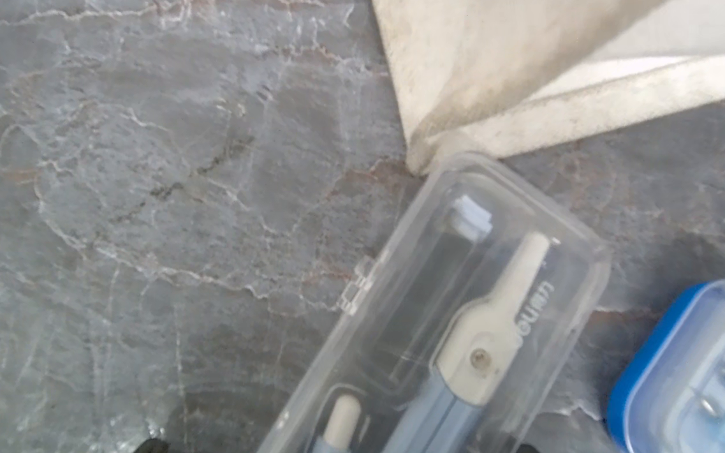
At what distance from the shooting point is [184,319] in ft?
0.317

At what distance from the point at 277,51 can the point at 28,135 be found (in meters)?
0.063

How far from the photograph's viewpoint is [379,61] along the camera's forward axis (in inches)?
4.23

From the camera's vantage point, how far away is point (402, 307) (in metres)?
0.103

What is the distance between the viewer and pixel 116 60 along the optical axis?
3.92 inches

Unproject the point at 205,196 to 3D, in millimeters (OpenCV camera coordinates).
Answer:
(-38, -7, 100)

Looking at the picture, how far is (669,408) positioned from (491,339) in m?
0.035

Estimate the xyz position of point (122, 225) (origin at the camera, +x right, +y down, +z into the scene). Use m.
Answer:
(-0.057, 0.000, 0.097)

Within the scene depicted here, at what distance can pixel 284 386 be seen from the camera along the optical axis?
3.86 inches

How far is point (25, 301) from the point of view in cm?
9.3

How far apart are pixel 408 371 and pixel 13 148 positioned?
0.106 m

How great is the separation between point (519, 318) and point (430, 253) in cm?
2.5

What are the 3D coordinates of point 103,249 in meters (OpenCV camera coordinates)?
(-0.061, 0.005, 0.096)

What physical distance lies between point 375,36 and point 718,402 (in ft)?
0.347

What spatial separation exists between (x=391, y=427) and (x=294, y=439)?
22mm

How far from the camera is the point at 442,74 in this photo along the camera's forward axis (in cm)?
10.8

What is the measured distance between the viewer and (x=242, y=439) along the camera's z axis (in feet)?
0.314

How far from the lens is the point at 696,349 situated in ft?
0.314
